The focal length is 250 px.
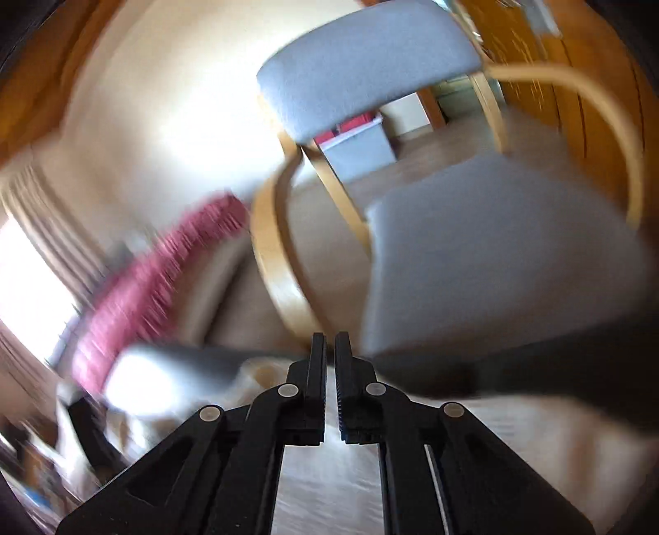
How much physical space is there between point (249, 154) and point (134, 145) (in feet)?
4.986

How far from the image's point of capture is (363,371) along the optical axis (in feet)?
0.301

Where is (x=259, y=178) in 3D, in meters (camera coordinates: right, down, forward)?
(-0.639, -0.932, 2.310)

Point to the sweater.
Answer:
(330, 473)

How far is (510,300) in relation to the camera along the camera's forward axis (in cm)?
21.6

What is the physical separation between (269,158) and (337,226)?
3.834 ft

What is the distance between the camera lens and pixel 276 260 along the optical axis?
20.6cm

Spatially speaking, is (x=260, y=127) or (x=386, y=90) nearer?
(x=386, y=90)

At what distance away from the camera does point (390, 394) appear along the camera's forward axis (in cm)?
7.3

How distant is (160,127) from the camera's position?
1.898 metres

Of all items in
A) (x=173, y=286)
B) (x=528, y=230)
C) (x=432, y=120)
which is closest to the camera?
(x=528, y=230)

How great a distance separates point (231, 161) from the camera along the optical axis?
2193 mm

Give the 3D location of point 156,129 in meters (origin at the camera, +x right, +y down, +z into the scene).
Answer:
(-1.766, -1.525, 1.903)

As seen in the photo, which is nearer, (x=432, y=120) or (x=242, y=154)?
(x=432, y=120)

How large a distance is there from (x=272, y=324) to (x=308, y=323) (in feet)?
3.354

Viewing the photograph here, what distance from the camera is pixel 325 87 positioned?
0.366 metres

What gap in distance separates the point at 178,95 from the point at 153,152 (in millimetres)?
784

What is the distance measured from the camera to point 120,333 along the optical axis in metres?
0.833
